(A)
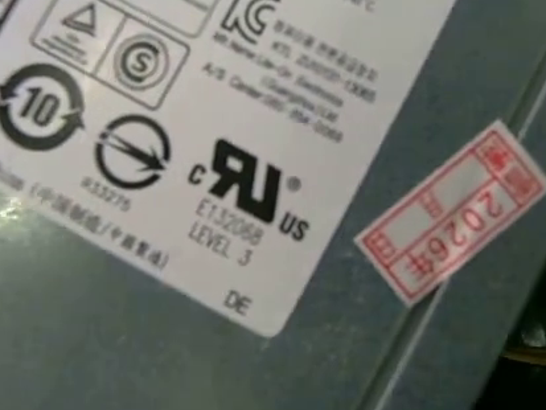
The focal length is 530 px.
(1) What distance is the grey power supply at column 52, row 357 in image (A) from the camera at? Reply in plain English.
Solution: That's 4.0 cm.
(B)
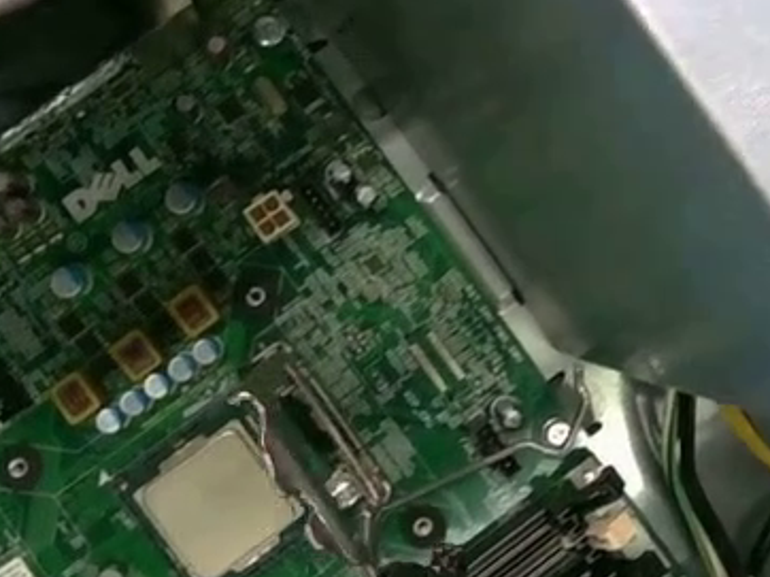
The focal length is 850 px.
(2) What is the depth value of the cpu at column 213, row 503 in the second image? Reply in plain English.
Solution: Looks like 21.5 cm.
